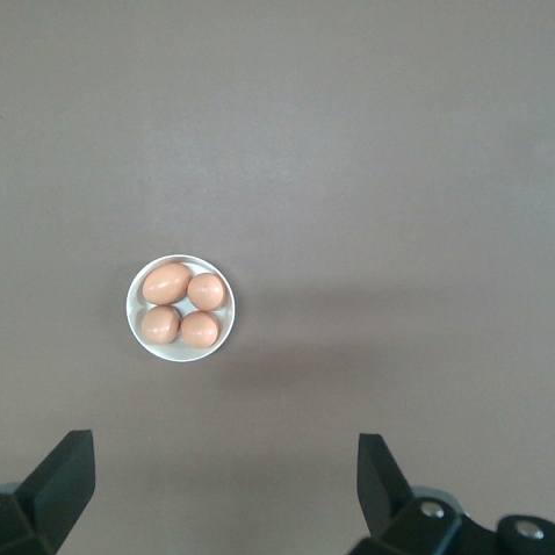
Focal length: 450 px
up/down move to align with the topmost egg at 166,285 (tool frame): up: 1.6 centimeters
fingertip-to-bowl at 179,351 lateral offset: left: 7.7 centimeters
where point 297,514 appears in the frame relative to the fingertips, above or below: below
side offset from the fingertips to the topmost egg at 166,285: left: 9.0 centimeters
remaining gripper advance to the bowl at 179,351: 33.8 centimeters
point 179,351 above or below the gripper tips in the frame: above
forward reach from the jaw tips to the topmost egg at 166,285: 33.7 centimeters
